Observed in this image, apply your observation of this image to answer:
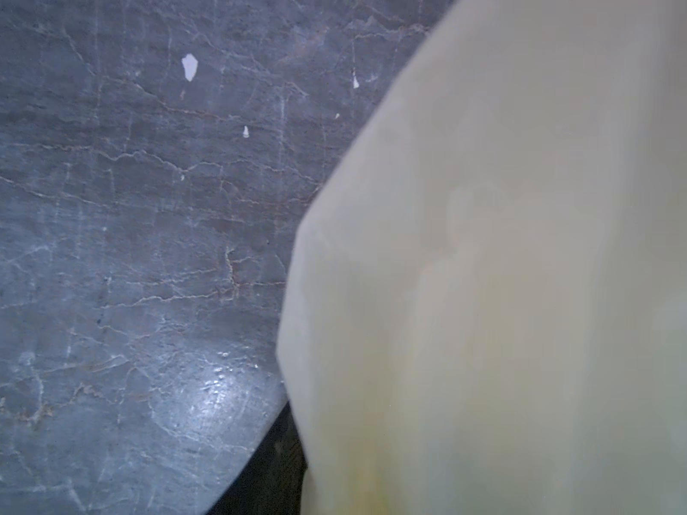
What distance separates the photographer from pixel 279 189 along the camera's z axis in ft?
0.43

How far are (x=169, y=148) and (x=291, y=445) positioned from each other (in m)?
0.12

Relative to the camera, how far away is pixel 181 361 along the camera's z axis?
13.1 centimetres

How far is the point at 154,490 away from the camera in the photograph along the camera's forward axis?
5.23 inches

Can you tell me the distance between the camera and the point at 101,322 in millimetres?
129

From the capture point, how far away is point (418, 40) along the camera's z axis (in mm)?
130

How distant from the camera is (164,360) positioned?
13.1 centimetres

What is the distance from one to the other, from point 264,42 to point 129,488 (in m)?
0.19

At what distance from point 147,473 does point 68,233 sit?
0.328 feet

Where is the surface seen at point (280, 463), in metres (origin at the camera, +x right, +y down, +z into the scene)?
(-0.017, 0.051, 0.080)

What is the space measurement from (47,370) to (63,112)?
9.9 centimetres

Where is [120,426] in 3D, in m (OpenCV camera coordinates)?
(-0.093, 0.067, 0.131)

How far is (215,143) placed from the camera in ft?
0.42

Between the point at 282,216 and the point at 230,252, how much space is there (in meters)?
0.03

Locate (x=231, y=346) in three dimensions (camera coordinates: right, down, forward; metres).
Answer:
(-0.049, 0.036, 0.132)

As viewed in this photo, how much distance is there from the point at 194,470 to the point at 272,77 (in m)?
0.17

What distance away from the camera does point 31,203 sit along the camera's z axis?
0.411ft

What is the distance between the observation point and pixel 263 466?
0.254 feet
